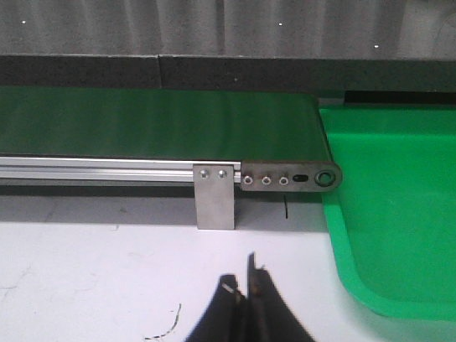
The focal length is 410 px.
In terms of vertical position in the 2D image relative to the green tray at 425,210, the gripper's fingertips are further down.
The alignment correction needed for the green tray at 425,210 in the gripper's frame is 17.4 centimetres right and 8.6 centimetres down.
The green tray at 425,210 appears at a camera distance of 39.7 centimetres.
